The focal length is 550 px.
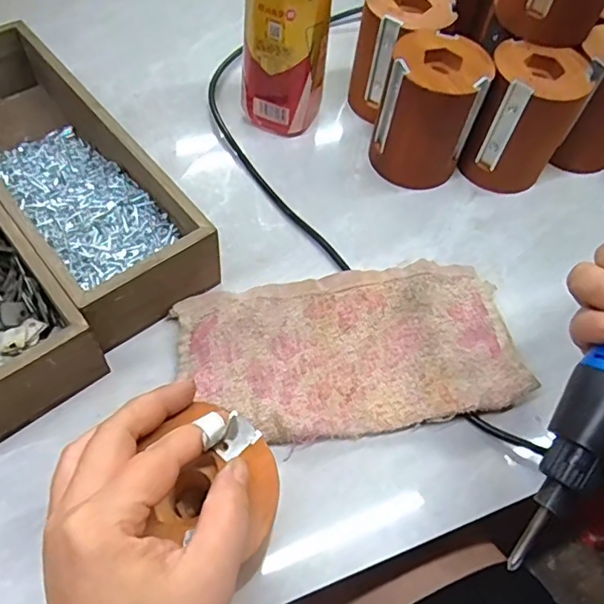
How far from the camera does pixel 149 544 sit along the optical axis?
0.655 ft

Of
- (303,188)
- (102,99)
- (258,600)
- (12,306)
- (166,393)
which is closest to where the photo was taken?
(166,393)

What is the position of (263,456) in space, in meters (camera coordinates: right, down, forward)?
(-0.018, 0.071, 0.251)

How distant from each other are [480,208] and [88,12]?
45.6 centimetres

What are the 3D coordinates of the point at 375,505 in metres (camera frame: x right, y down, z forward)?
(0.045, 0.126, 0.340)

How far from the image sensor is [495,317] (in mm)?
406

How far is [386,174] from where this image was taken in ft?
1.575

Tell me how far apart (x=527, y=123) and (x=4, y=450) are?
0.440 metres

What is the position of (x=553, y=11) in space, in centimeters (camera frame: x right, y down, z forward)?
(19.2, -22.2, 41.8)

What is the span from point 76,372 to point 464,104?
335 mm

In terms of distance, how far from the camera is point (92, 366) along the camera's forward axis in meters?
0.340

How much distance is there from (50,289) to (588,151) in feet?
1.529

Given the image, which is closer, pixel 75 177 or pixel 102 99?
pixel 75 177

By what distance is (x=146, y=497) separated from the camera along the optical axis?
203mm

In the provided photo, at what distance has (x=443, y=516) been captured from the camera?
0.340 metres

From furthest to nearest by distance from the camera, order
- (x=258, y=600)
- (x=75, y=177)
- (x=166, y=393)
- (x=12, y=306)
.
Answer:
(x=75, y=177), (x=12, y=306), (x=258, y=600), (x=166, y=393)

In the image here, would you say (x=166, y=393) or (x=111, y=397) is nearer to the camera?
(x=166, y=393)

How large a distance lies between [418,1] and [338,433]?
0.369 meters

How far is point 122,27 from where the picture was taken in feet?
1.884

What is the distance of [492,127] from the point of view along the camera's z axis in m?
0.447

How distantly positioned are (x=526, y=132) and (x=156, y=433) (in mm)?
368

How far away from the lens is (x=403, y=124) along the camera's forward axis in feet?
1.420

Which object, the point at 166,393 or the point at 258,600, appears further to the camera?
the point at 258,600
